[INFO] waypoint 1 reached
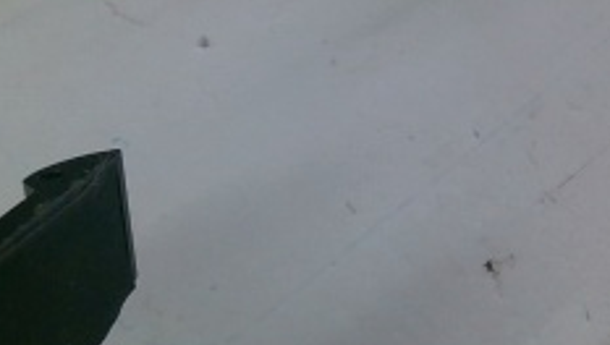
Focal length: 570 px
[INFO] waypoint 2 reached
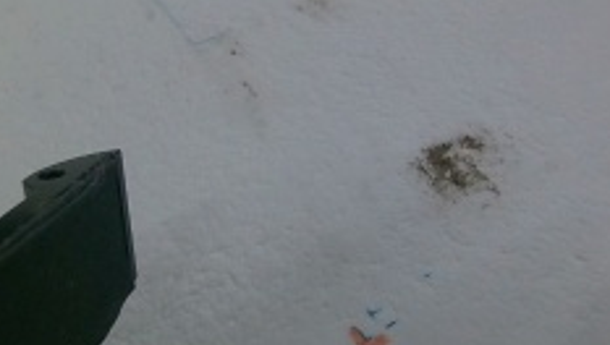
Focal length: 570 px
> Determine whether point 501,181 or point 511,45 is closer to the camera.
Pretty sure it's point 501,181.
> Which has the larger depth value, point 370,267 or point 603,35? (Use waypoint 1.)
Point 603,35 is the farther one.
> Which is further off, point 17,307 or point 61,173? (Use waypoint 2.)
Point 61,173 is farther.
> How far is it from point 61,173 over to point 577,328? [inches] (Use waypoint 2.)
Somewhere around 4.6 inches.
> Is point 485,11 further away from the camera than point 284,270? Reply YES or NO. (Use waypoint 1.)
YES
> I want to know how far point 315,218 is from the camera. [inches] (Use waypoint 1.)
Depth: 8.7 inches.
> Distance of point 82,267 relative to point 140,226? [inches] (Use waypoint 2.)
Estimated: 2.6 inches.
